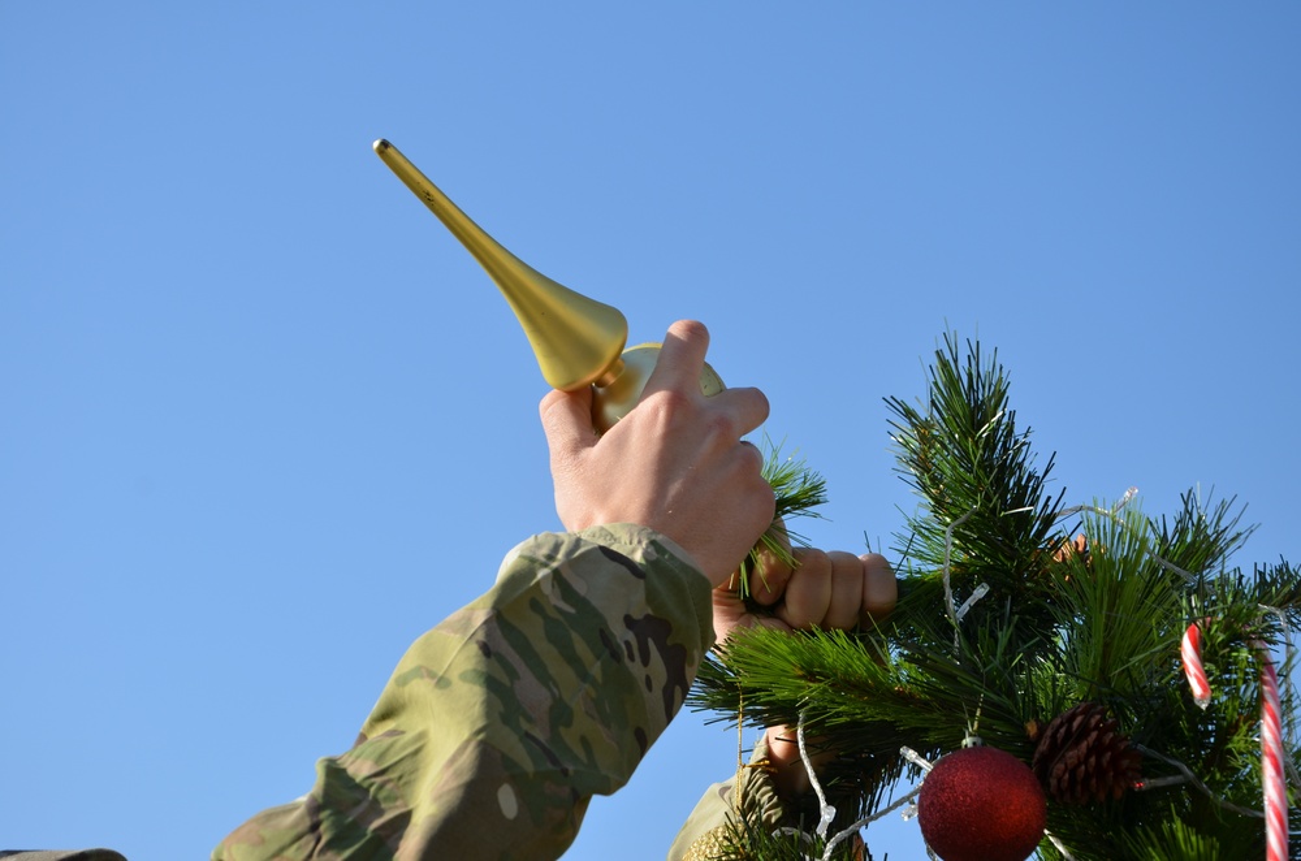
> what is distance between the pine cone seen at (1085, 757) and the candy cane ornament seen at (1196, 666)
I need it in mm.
82
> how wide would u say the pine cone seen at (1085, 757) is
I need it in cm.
5.5
